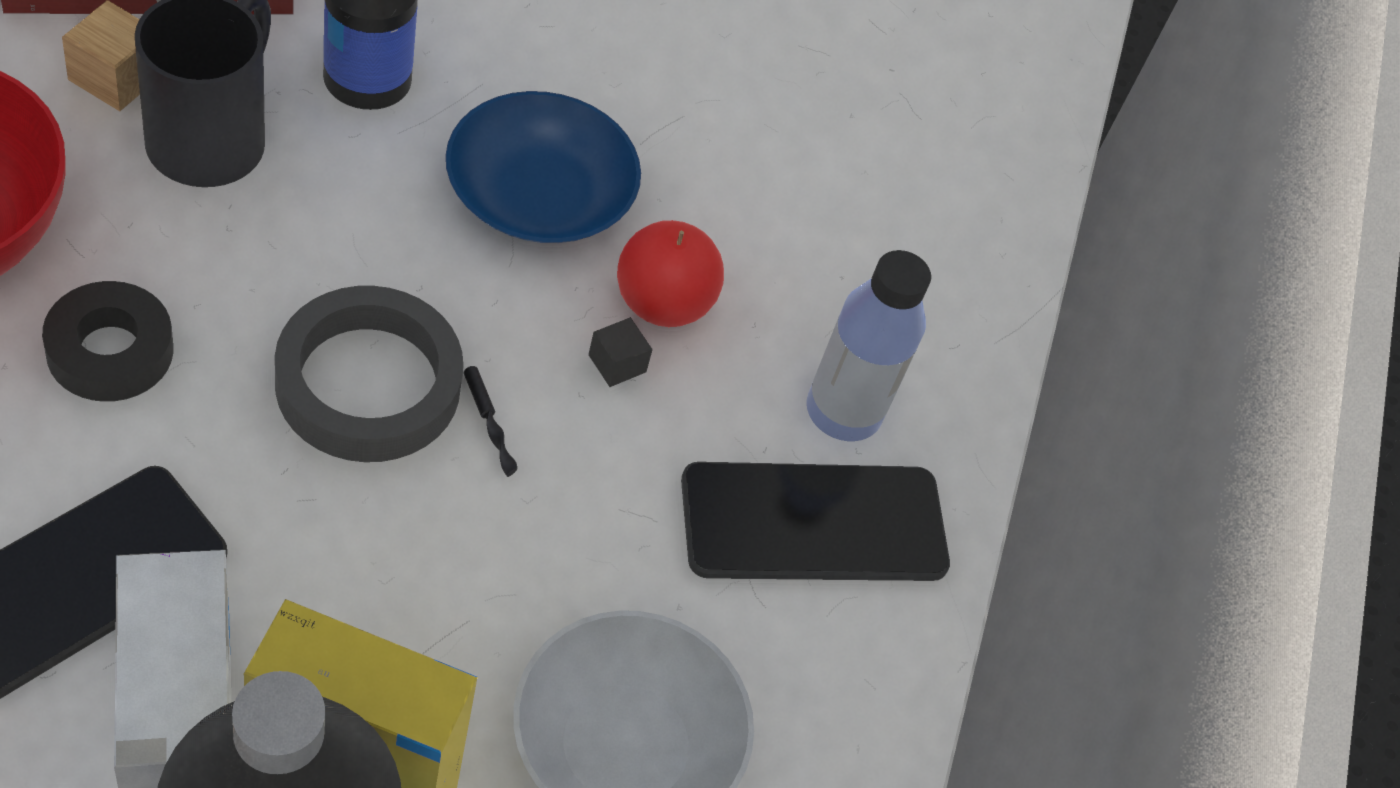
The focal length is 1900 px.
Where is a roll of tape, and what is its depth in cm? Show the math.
Position in the image: (111, 369)
Edge pixels: (43, 341), (172, 341)
Apparent size = 172 - 43 = 129 px
Physical size ≈ 6.8 cm
Depth = focal length * physical size / apparent size = 1900 * 6.8 / 129 = 100.2 cm
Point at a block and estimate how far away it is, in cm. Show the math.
Position in the image: (620, 352)
Edge pixels: (609, 325), (631, 378)
Apparent size = sqrt((631 - 609)^2 + (378 - 325)^2) = 57 px
Physical size ≈ 3.3 cm
Depth = focal length * physical size / apparent size = 1900 * 3.3 / 57 = 110.0 cm
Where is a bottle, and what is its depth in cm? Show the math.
Position in the image: (870, 348)
Edge pixels: (834, 327), (910, 362)
Apparent size = sqrt((910 - 834)^2 + (362 - 327)^2) = 84 px
Physical size ≈ 4.6 cm
Depth = focal length * physical size / apparent size = 1900 * 4.6 / 84 = 104.0 cm
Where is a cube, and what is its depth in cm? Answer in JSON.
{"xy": [104, 55], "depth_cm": 112.0}
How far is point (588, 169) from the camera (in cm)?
118.3
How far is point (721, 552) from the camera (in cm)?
104.3
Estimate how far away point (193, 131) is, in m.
1.088
